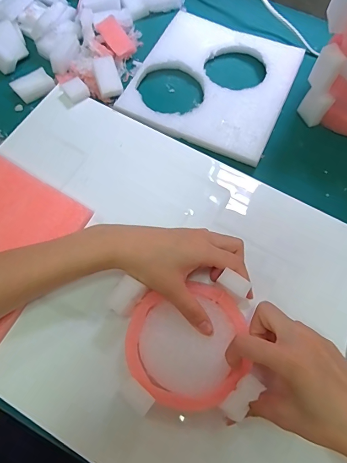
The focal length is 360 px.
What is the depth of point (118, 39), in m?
0.45
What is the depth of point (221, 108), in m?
0.43
